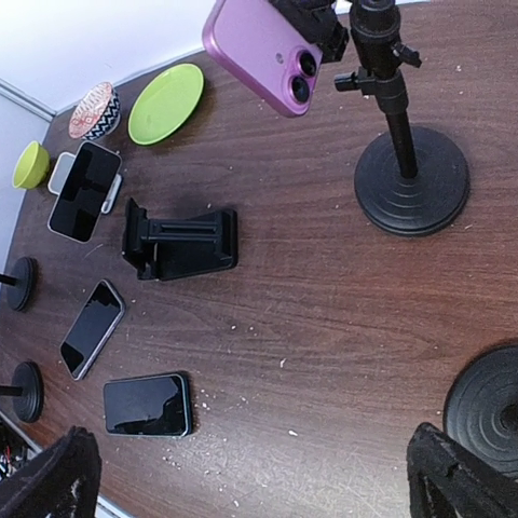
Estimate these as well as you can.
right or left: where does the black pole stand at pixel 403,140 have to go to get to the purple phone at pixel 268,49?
left
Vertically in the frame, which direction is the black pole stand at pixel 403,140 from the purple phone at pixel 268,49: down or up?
down
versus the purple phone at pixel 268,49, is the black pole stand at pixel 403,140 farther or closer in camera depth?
farther
